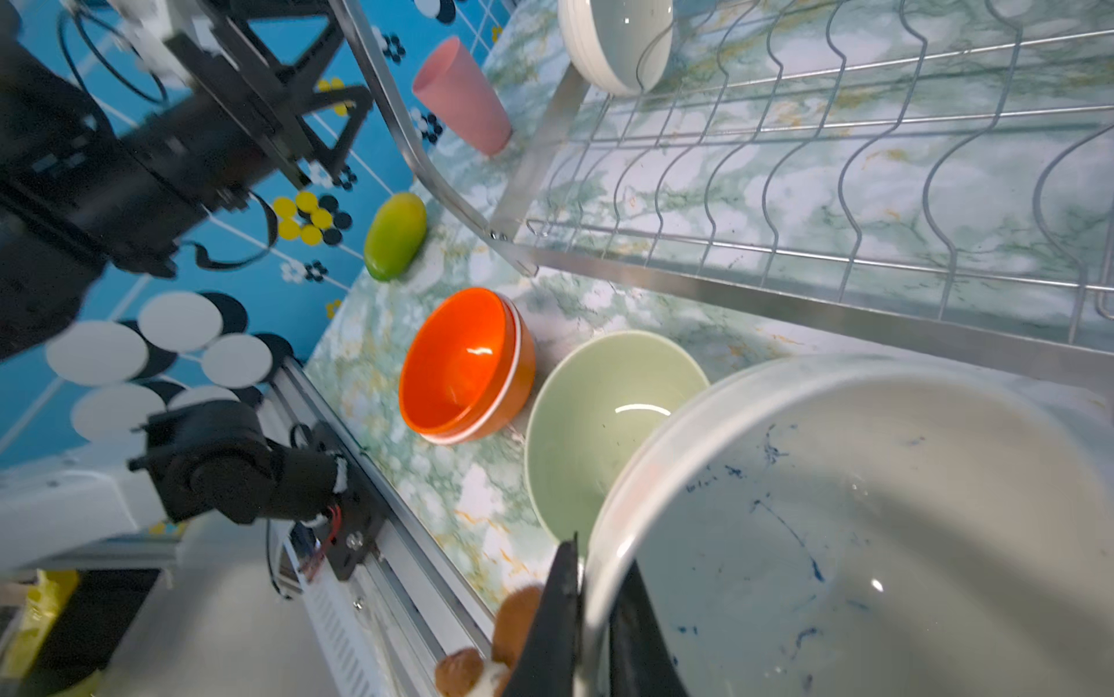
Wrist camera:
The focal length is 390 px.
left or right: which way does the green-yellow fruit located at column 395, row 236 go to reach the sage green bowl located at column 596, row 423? right
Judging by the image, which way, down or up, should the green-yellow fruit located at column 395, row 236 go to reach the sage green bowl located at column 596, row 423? down
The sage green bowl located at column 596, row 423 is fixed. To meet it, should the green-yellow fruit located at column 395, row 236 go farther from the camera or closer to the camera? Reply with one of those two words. closer
